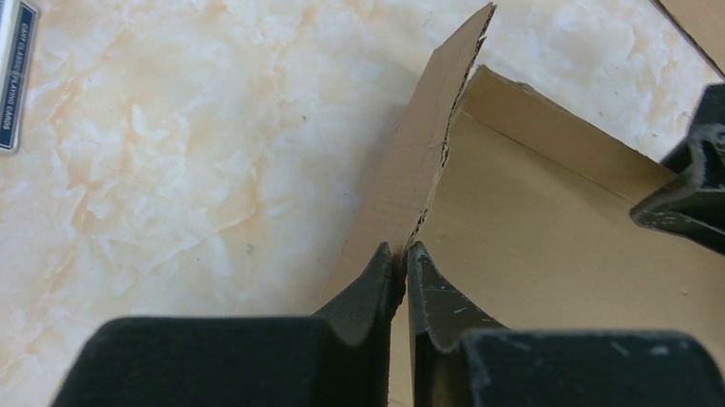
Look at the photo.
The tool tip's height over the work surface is 0.11m.
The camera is 0.26m above the work surface.
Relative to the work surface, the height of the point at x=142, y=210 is 0.00m.
